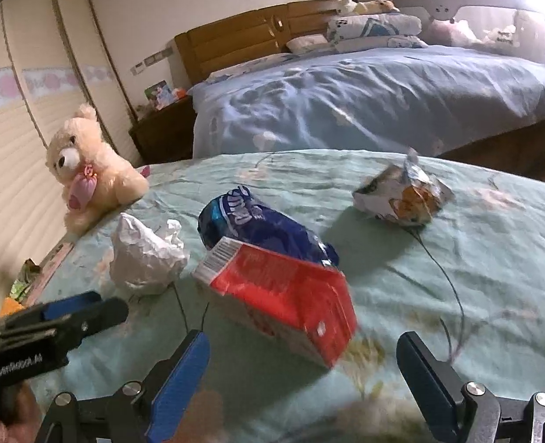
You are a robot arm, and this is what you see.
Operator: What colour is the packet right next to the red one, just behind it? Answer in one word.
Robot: Blue
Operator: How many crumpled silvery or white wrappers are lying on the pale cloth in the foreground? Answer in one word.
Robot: Two
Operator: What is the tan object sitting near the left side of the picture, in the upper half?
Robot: It is a teddy bear.
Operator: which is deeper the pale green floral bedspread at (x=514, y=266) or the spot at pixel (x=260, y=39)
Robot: The spot at pixel (x=260, y=39).
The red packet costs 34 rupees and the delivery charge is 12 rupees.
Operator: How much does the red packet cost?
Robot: The red packet costs 34 rupees.
